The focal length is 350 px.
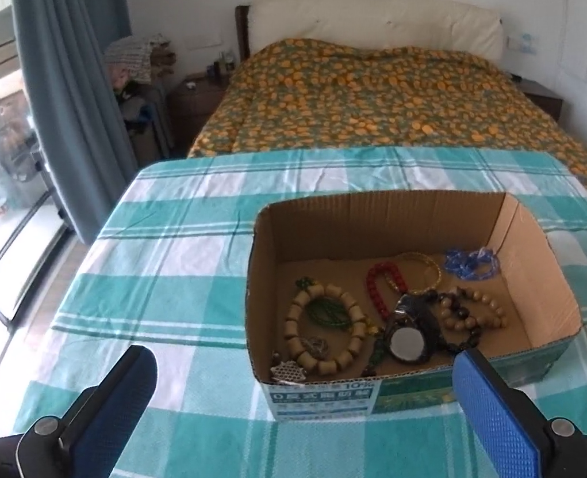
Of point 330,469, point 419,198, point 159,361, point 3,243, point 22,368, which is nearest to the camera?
point 330,469

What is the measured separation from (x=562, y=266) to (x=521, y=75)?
2485mm

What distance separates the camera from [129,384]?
86 millimetres

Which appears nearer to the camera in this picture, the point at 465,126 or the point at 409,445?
the point at 409,445

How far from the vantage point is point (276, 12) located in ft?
6.01

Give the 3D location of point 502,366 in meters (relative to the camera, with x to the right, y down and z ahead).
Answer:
(0.164, 0.099, 0.231)

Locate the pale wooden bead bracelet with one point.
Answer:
(323, 329)

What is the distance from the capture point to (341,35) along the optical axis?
1.86 metres

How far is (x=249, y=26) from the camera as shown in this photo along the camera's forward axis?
192.6cm

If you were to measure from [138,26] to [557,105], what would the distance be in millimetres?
2962

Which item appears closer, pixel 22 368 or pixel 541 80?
pixel 22 368

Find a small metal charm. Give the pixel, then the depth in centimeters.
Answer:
(289, 372), 29.7 centimeters

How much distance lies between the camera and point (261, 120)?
152.0 centimetres

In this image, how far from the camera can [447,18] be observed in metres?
1.75

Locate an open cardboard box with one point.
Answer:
(545, 271)

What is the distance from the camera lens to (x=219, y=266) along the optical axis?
1.421 ft

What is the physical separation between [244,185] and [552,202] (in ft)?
1.72

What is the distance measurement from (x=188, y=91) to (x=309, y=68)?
832mm

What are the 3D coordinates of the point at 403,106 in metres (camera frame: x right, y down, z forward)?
(0.512, -0.626, 1.535)

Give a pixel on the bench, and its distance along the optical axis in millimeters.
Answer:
(168, 271), 432 millimeters

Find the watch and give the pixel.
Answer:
(407,334)

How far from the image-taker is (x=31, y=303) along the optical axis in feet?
4.58
